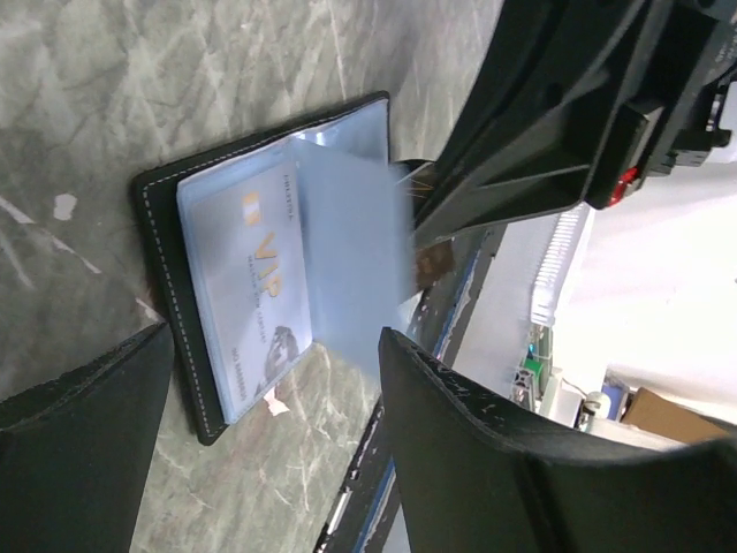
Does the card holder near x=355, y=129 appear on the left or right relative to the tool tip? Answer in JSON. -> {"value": "right"}
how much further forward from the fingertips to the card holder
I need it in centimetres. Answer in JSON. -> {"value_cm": 11.4}
